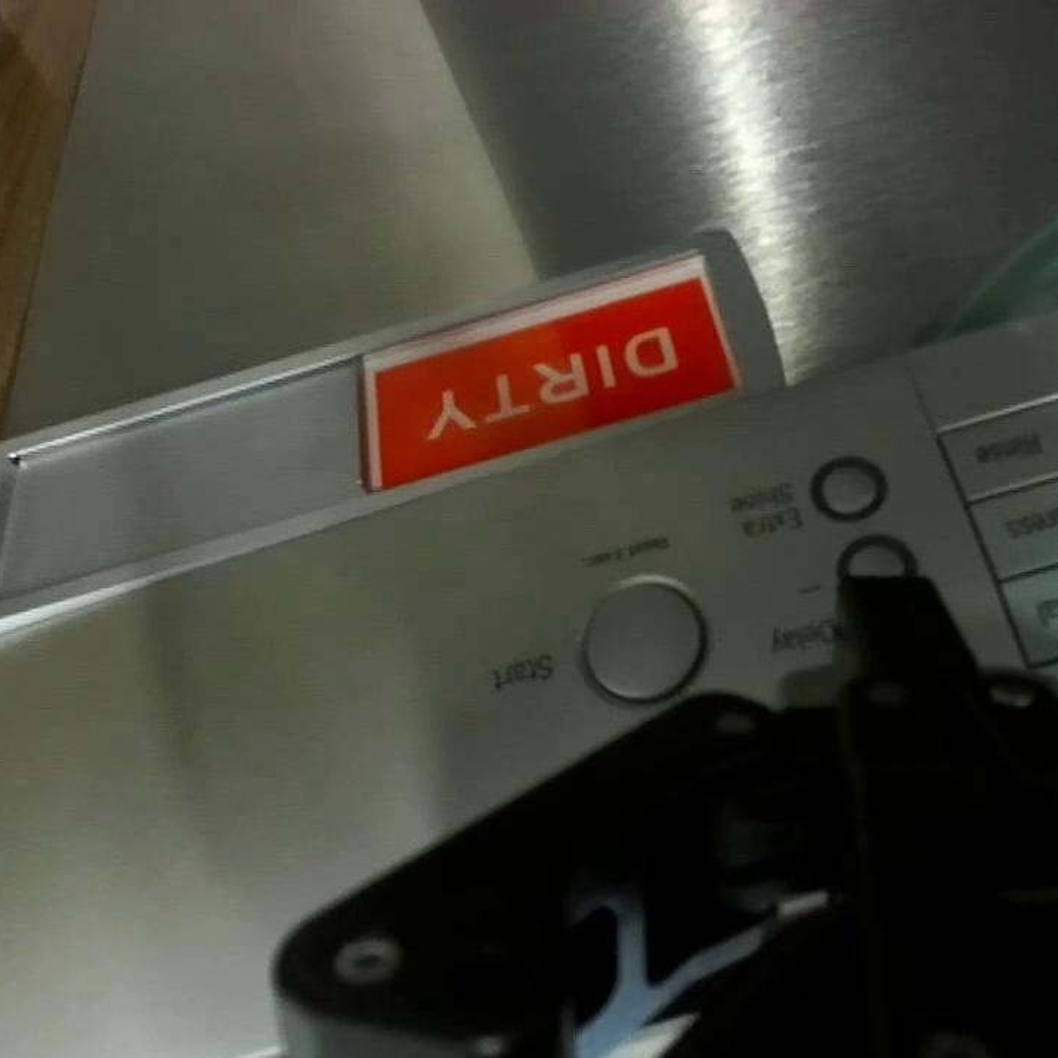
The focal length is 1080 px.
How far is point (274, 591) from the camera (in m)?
0.206
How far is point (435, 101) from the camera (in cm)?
30.4
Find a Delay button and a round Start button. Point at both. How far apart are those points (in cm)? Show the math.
Delay button: pixel (879, 557), depth ≈ 18.3 cm
Round Start button: pixel (644, 639), depth ≈ 18.4 cm
Offset in the image plane ≈ 4.2 cm
Depth offset = 18.4 - 18.3 = 0.1 cm
Total distance = √(offset in the image plane² + depth offset²) = √(4.2² + 0.1²) = 4.2 cm
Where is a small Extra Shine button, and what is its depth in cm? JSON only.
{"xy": [848, 486], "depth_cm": 19.0}
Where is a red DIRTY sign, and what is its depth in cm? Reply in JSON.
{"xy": [554, 370], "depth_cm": 22.9}
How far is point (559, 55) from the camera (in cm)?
30.6
